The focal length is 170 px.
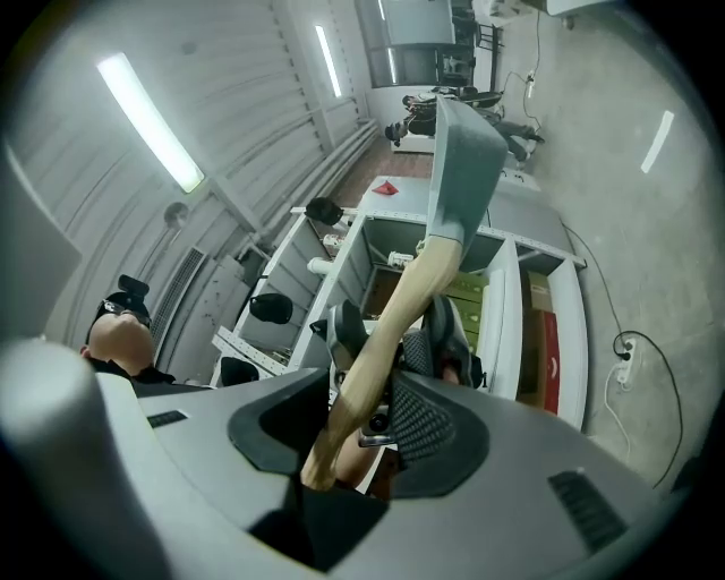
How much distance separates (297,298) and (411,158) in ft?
10.005

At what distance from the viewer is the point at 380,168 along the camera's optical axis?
253.5cm

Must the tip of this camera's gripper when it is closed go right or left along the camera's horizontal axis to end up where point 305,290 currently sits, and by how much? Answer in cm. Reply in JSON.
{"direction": "left", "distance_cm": 45.1}

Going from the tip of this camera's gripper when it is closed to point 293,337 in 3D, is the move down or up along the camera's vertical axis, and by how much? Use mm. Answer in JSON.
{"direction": "down", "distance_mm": 347}

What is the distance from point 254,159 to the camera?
1.516 m

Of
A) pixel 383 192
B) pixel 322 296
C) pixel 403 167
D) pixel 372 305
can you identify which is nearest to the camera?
pixel 322 296

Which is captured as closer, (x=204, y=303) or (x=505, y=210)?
(x=505, y=210)

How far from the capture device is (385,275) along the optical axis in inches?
59.31

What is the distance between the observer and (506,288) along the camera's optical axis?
26.61 inches

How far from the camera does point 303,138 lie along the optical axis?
203.1 cm

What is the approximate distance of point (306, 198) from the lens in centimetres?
196.5

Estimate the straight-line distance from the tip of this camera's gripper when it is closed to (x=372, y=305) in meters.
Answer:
1.339

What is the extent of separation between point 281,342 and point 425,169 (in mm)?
3017

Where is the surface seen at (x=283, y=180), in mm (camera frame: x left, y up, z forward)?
(1064, 1471, 2007)

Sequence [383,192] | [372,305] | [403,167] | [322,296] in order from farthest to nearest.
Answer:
[403,167]
[372,305]
[383,192]
[322,296]

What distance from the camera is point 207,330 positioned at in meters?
1.200

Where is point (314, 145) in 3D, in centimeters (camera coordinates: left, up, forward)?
(77.2, 233.5, 228.2)

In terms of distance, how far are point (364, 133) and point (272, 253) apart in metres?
3.300

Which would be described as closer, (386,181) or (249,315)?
(249,315)

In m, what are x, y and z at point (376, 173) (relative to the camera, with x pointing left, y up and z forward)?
(-0.243, 1.839, 2.459)

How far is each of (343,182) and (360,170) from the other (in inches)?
17.21

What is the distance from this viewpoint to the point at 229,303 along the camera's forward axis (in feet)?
4.533

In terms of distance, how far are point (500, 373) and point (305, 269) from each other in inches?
53.41

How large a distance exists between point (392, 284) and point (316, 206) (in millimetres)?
867

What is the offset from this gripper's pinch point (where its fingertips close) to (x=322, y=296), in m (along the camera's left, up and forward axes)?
(0.188, 0.012, 0.731)

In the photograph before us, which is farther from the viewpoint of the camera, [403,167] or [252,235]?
[403,167]

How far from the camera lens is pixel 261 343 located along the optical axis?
38.68 inches
